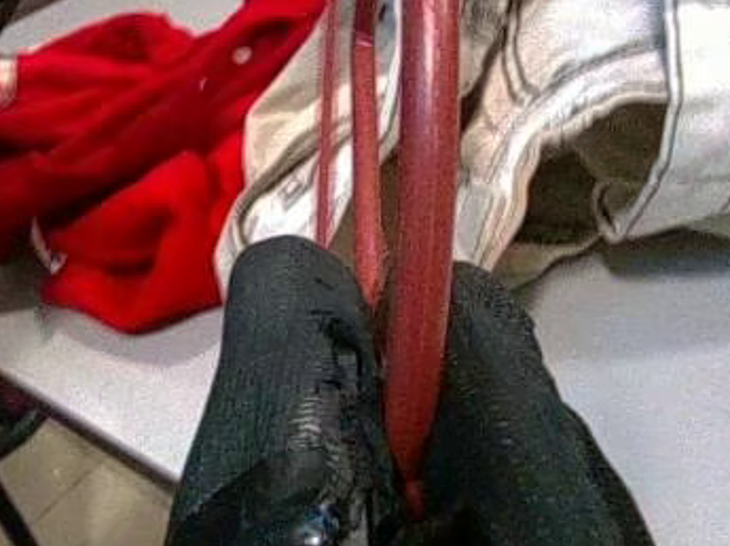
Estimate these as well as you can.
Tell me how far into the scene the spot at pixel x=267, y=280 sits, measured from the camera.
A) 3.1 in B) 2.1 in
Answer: A
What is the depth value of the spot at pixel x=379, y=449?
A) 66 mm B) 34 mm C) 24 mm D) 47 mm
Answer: A
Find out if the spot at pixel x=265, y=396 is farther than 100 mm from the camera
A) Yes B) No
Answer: B
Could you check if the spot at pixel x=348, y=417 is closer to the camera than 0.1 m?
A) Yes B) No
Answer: A
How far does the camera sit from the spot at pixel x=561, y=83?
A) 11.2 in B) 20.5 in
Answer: A
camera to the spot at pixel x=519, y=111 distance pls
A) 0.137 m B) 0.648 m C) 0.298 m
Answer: C
